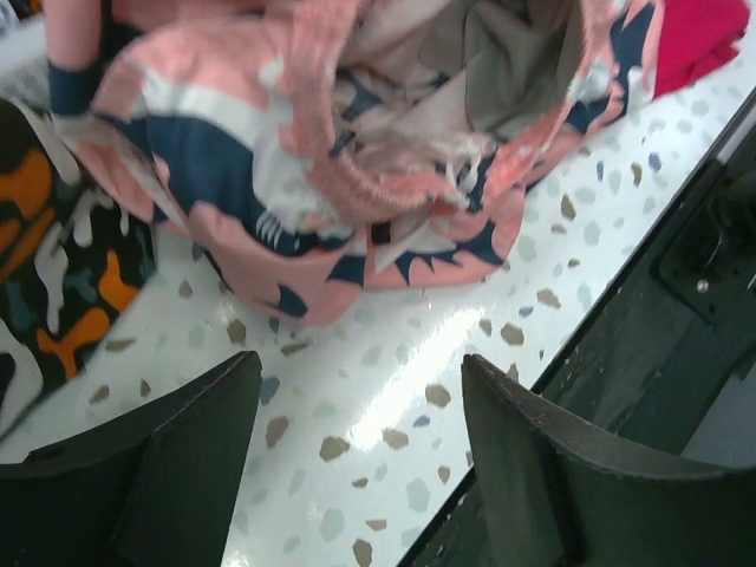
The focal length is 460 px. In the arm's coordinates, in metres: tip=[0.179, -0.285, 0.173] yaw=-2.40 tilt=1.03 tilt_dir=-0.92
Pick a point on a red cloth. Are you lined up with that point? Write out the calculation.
Red cloth: pixel (708, 41)
Spot straight below the gripper: (329, 368)
Offset right in the picture ≈ 0.311 m
Offset up in the picture ≈ 0.276 m
Picture right, in the arm's axes = (cos(yaw), sin(yaw)) = (cos(-2.40), sin(-2.40)) = (-0.737, -0.675)
Picture up, in the arm's axes = (-sin(yaw), cos(yaw)) = (0.675, -0.737)
Move = offset right × picture right + offset up × picture up = 0.311 × (-0.737, -0.675) + 0.276 × (0.675, -0.737) = (-0.043, -0.413) m
New position = tip + move = (0.179, -0.285) + (-0.043, -0.413) = (0.136, -0.698) m
Length of the move = √((-0.043)² + (-0.413)²) = 0.415 m
Lined up (within 0.02 m)? 0.415 ≥ 0.02, so no
